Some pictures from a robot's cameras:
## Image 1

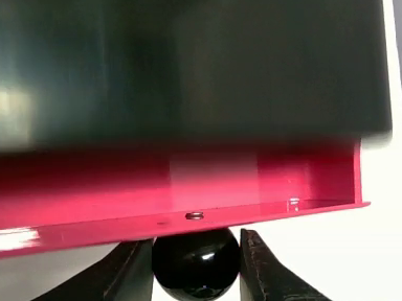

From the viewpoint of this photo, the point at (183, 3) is 105 mm away.
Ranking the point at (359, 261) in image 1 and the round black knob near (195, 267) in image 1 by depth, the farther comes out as the point at (359, 261) in image 1.
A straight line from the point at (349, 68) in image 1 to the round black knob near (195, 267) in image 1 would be 87 mm long.
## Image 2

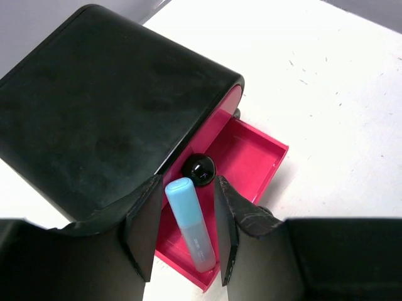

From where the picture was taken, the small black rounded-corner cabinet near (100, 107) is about 211 mm away.
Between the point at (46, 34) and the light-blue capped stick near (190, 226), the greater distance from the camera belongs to the point at (46, 34).
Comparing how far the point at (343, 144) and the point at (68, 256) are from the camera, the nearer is the point at (68, 256).
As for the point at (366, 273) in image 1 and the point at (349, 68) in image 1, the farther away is the point at (366, 273) in image 1.
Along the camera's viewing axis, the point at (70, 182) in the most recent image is 190 mm out.
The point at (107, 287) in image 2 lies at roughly 66 mm from the camera.
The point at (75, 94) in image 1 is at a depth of 87 mm.
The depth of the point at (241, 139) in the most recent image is 301 mm.
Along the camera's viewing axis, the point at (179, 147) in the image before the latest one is 106 mm out.
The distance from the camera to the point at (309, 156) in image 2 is 366 mm.
